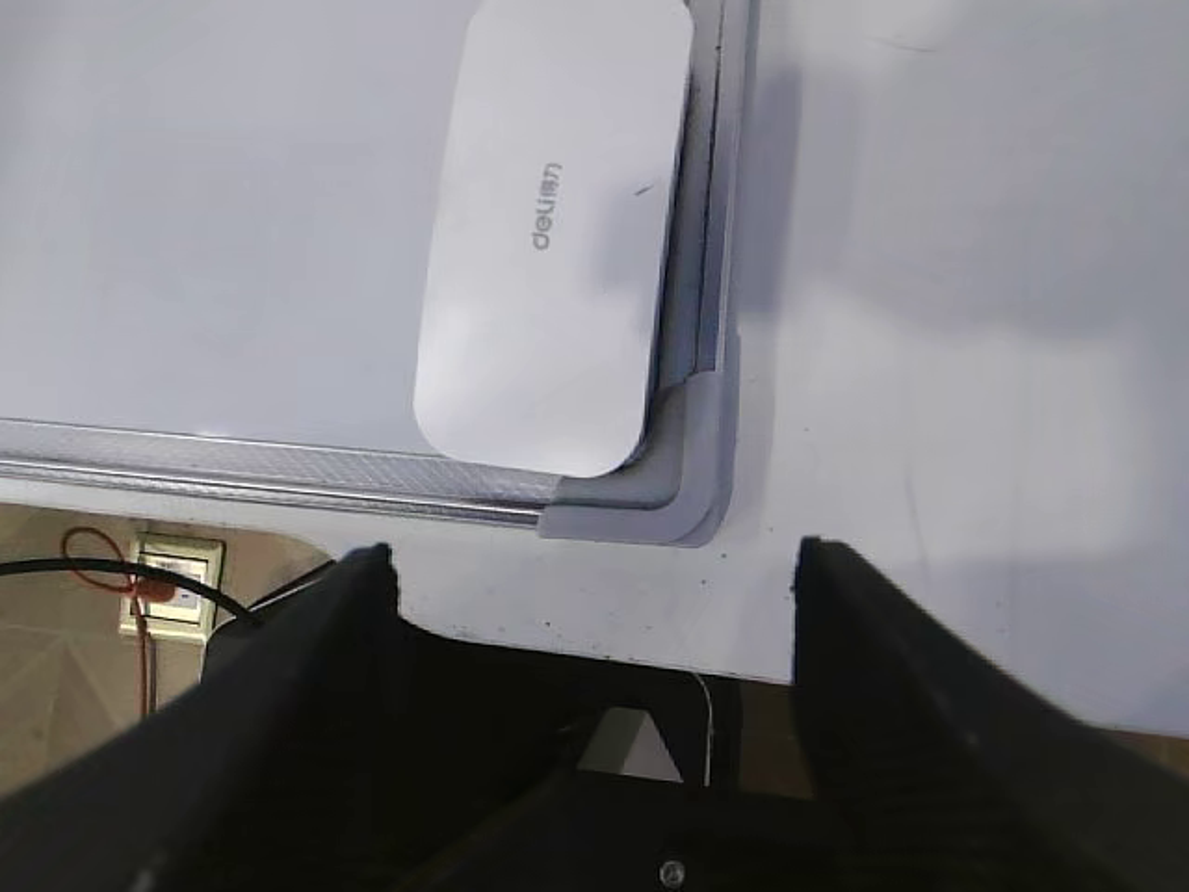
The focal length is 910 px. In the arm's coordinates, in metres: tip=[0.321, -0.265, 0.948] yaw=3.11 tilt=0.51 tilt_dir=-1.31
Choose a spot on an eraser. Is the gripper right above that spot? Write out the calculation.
Eraser: pixel (550, 235)
Spot straight below the gripper: (654, 533)
Error right in the image ≈ -0.024 m
Error up in the image ≈ 0.076 m
Image right, in the arm's axes = (cos(yaw), sin(yaw)) = (cos(3.11), sin(3.11)) = (-1.000, 0.032)
Image up, in the arm's axes = (-sin(yaw), cos(yaw)) = (-0.032, -1.000)
Move = error right × image right + error up × image up = -0.024 × (-1.000, 0.032) + 0.076 × (-0.032, -1.000) = (0.022, -0.077) m
New position = tip + move = (0.321, -0.265) + (0.022, -0.077) = (0.343, -0.342) m
Distance to move = √(0.022² + (-0.077)²) = 0.080 m
Lined up (within 0.02 m)? 0.080 ≥ 0.02, so no
